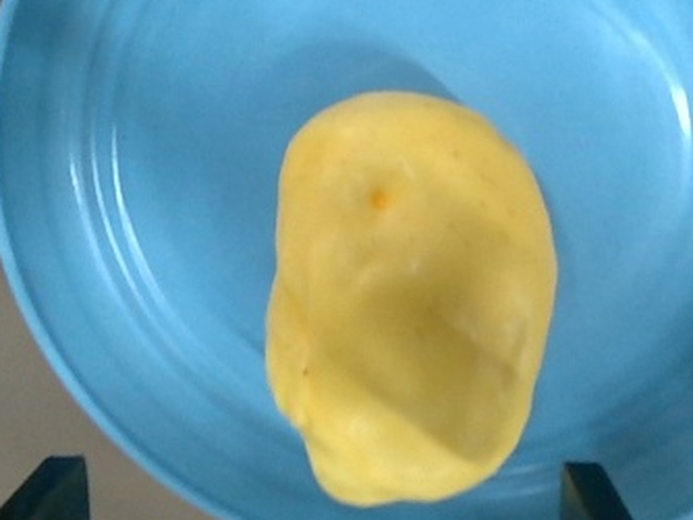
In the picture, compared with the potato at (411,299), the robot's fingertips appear lower.
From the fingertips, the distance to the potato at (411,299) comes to 4.4 cm.
